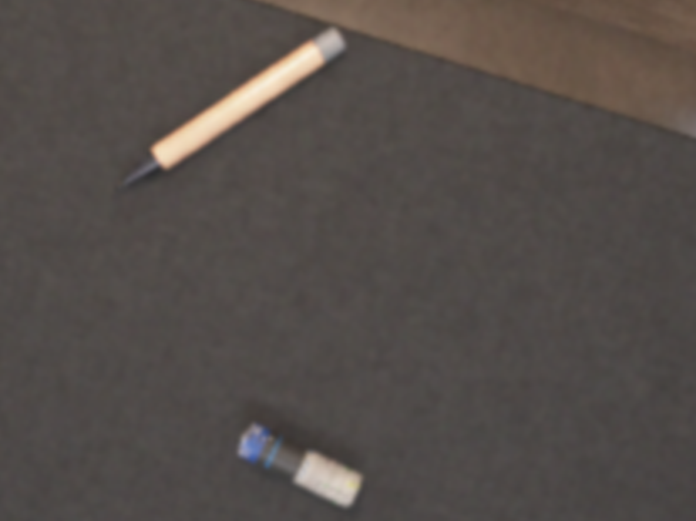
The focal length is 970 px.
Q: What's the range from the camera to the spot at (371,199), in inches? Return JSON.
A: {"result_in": 15.8}
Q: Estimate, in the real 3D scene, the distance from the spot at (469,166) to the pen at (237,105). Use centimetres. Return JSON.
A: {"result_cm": 9.7}
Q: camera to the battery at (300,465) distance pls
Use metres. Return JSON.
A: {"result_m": 0.385}
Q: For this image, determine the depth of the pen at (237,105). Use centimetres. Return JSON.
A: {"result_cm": 39.2}
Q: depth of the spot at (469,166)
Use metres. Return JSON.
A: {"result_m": 0.404}
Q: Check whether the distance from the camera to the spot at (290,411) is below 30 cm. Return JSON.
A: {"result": false}
